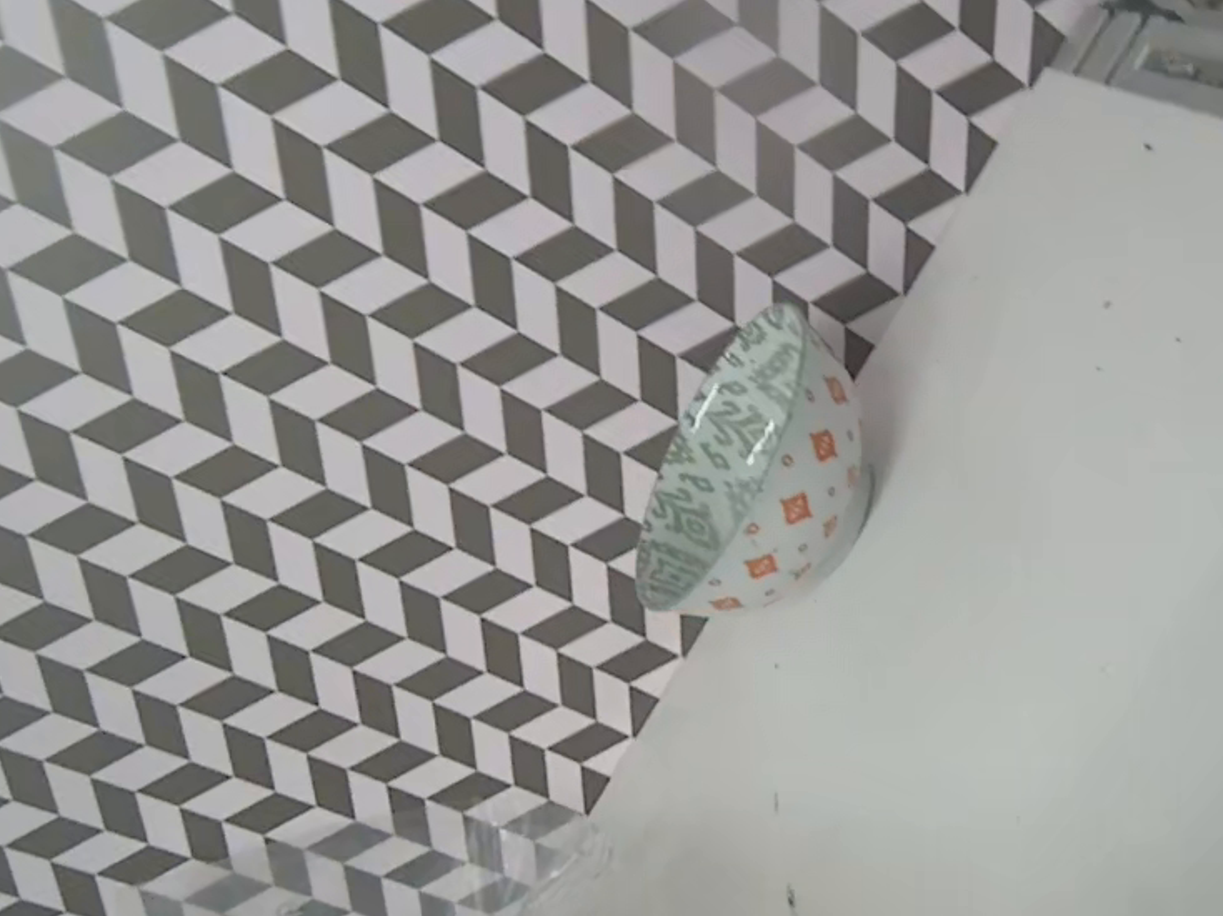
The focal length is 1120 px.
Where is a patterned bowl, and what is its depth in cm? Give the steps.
Location: (762, 482)
Opposite edges: (722, 612), (814, 336)
Size in pixels = sqrt((814 - 722)^2 + (612 - 336)^2) = 291 px
Real size ≈ 10.1 cm
Distance = focal length * real size / size in pixels = 1120 * 10.1 / 291 = 38.9 cm
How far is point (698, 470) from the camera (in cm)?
48.0
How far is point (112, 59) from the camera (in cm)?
41.1
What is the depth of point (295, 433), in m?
0.479
